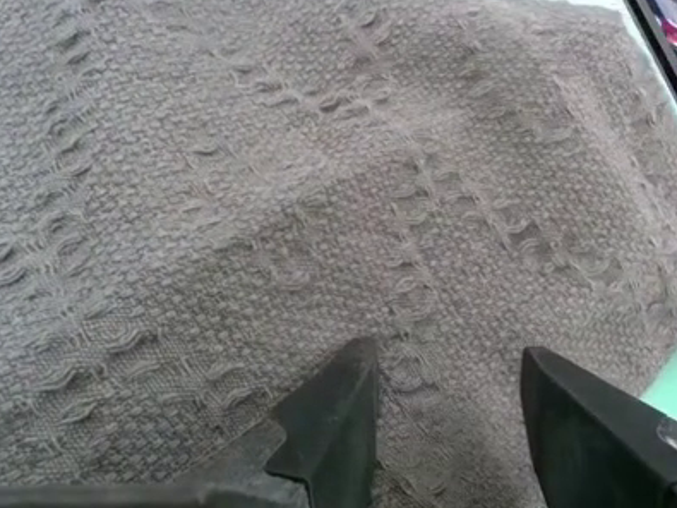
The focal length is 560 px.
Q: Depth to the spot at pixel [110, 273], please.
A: 0.110 metres
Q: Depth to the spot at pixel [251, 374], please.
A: 0.107 metres
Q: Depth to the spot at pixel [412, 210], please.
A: 0.123 metres
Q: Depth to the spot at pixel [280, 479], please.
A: 0.059 metres
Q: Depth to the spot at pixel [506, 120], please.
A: 0.134 metres
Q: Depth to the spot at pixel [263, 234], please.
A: 0.114 metres
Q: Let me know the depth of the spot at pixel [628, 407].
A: 0.073 metres
